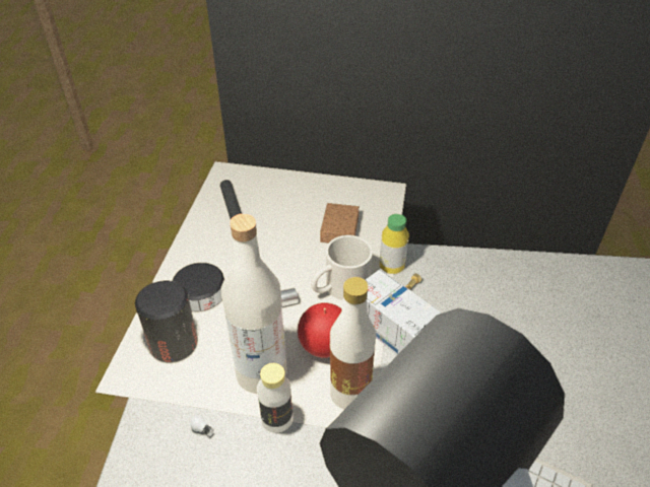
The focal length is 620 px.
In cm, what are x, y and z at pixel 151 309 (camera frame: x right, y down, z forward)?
(-24.1, 9.3, 87.6)

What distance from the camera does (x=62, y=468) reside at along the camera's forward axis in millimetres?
1493

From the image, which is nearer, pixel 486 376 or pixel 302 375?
pixel 486 376

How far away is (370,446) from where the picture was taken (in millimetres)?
339

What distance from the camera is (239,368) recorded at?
0.876m

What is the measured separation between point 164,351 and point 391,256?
395mm

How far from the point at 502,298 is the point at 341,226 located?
0.308 metres

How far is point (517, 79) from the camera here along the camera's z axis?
1.261 m

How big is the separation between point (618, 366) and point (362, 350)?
0.432 metres

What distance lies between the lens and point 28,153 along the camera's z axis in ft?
7.874

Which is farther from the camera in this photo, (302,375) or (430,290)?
(430,290)

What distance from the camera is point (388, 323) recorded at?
922 mm

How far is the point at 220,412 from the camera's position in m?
0.884

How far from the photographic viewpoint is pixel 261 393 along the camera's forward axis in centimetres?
80.8

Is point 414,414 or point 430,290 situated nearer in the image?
point 414,414

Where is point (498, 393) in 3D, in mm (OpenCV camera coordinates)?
(100, 87, 355)

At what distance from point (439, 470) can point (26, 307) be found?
70.48 inches
